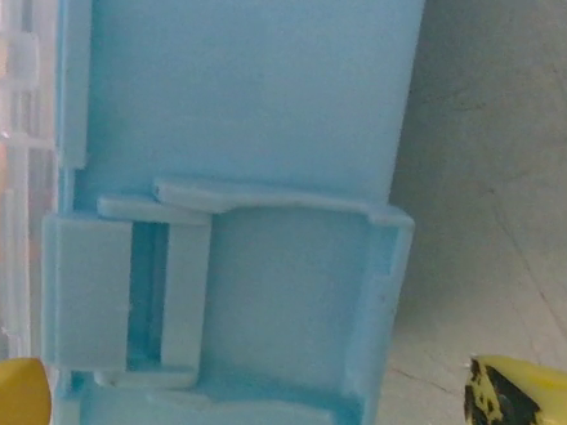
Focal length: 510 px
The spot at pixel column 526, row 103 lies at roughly 5.0 in from the camera.
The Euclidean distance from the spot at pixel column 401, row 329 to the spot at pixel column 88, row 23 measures 5.5 in.
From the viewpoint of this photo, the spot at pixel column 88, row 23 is 2.7 in away.
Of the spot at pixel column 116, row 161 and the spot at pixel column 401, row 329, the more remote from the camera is the spot at pixel column 401, row 329.
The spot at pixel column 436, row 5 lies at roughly 6.0 in from the camera.
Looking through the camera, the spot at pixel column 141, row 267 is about 3.2 in away.
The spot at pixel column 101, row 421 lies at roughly 3.5 in from the camera.
